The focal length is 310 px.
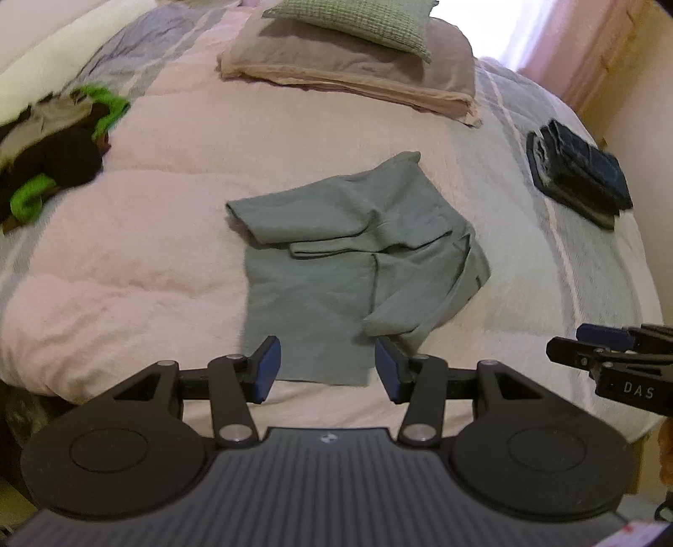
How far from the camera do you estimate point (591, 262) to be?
1.785ft

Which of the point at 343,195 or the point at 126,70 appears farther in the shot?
the point at 126,70

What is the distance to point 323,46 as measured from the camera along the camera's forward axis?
64.1 centimetres

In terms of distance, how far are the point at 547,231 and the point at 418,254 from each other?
0.352 meters

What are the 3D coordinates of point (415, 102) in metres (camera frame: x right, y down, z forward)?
(0.214, -0.444, 0.693)

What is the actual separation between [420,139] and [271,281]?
0.467 m

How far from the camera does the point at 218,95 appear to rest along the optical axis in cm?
63.8

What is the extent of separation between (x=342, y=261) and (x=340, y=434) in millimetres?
390

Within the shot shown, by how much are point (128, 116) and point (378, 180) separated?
626 mm

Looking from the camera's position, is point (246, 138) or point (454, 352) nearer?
point (454, 352)

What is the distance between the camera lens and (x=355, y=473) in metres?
0.052

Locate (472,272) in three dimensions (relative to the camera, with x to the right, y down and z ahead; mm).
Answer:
(219, -8, 456)

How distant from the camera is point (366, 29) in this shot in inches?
23.16

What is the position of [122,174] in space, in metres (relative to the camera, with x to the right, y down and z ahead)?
(-0.409, -0.201, 0.494)

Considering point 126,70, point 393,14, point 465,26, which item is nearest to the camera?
point 393,14

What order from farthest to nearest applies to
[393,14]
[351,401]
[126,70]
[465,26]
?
1. [465,26]
2. [126,70]
3. [393,14]
4. [351,401]

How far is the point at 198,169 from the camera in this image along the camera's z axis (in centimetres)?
51.7

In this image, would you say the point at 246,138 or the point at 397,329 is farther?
the point at 246,138

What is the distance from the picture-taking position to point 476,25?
115.4 centimetres

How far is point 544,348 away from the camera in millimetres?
426

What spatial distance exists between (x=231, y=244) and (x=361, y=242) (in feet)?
0.637

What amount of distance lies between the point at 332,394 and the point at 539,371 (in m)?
0.335

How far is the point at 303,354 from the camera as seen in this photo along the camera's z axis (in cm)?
36.9
